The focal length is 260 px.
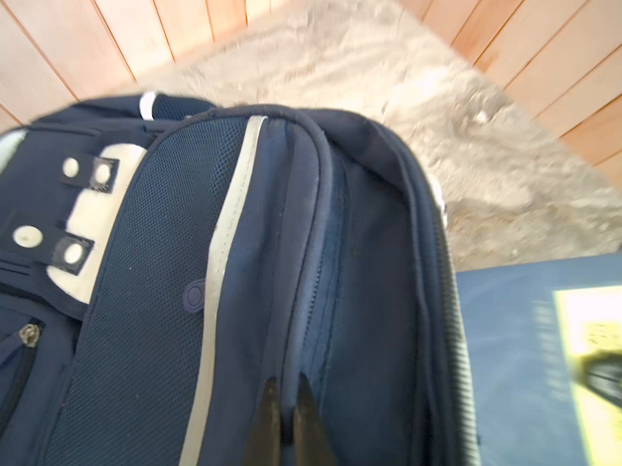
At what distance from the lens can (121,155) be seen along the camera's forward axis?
0.645ft

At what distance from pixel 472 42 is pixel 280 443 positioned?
646 millimetres

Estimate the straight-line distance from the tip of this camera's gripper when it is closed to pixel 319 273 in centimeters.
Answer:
4.1

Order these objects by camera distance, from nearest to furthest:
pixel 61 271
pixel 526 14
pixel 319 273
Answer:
pixel 319 273 < pixel 61 271 < pixel 526 14

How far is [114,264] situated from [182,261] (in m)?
0.046

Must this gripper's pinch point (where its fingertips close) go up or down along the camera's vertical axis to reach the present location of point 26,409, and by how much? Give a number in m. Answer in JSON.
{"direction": "down", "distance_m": 0.040}

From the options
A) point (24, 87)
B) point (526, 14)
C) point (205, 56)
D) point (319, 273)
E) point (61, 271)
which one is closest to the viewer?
point (319, 273)

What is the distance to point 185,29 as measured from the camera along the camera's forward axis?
36.7cm

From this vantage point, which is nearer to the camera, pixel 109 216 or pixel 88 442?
pixel 88 442

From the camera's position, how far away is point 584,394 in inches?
5.69

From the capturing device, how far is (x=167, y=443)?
4.32 inches

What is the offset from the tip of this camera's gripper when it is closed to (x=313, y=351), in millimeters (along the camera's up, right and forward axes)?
(13, 10, 3)

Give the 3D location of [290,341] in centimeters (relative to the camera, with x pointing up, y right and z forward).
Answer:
(-3.4, -0.7, 8.5)

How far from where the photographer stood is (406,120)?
39.0cm

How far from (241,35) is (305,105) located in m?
0.155

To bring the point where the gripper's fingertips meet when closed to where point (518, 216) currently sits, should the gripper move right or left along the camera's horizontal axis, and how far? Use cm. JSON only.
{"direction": "right", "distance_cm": 27.6}

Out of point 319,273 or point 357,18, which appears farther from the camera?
point 357,18

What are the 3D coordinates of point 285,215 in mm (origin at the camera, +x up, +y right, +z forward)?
(6, -11, 106)

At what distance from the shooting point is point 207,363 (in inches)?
4.35

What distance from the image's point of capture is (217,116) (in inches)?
5.56

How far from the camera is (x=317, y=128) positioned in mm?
114

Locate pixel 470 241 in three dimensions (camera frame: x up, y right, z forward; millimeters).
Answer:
(-11, 193, 341)

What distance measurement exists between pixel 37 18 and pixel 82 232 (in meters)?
0.257

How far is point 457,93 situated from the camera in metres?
0.426

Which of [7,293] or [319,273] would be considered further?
[7,293]

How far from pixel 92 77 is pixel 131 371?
1.245ft

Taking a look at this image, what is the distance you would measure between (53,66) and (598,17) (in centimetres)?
70.2
